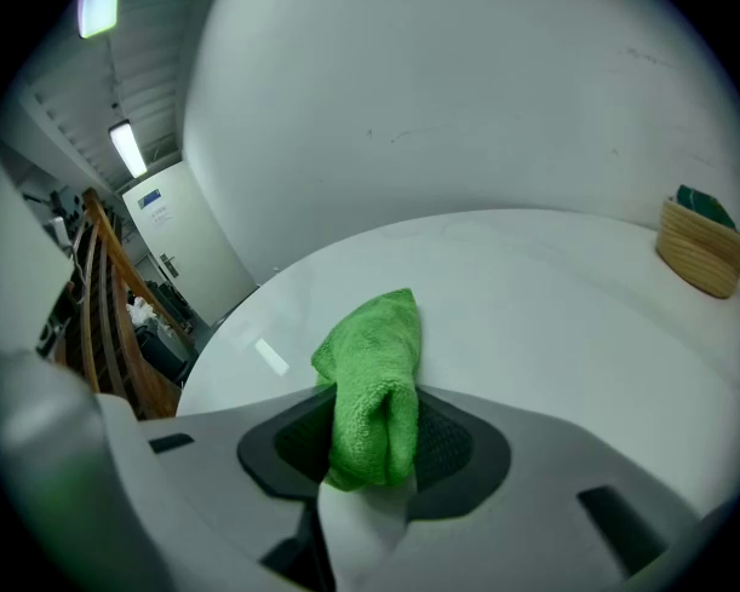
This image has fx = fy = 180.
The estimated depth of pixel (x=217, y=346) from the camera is 24 cm.
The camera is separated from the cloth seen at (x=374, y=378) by 8 cm.
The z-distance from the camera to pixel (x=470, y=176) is 31 cm.
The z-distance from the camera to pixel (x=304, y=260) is 40 cm.
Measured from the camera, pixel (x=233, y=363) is 20 cm away.
